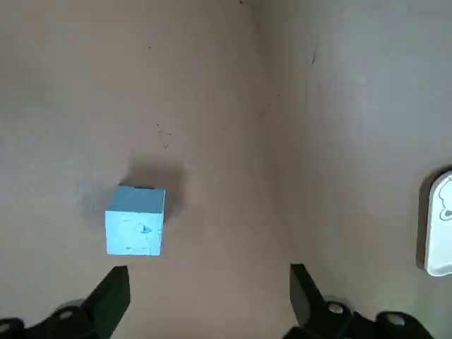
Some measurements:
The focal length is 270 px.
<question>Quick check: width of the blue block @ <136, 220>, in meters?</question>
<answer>0.064</answer>
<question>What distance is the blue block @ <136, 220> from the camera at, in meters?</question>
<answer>0.309</answer>
